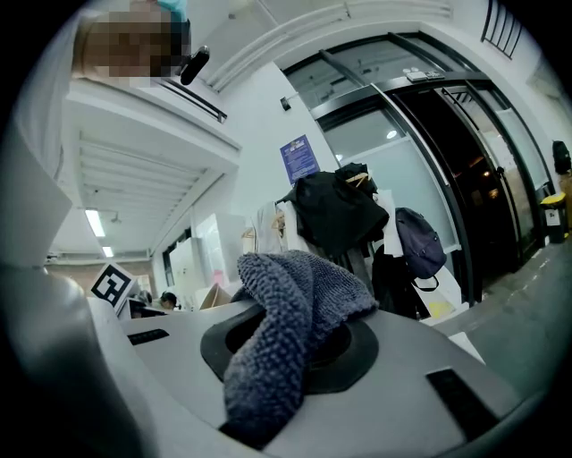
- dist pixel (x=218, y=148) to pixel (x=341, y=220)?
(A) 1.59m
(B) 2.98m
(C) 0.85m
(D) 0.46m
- (A) 1.59m
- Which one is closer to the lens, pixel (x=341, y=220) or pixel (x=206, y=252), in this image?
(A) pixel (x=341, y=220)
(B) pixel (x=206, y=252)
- (A) pixel (x=341, y=220)
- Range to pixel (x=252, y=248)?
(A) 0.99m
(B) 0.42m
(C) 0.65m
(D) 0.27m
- (A) 0.99m
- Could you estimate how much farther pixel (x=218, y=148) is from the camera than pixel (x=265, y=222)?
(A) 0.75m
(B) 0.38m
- (B) 0.38m
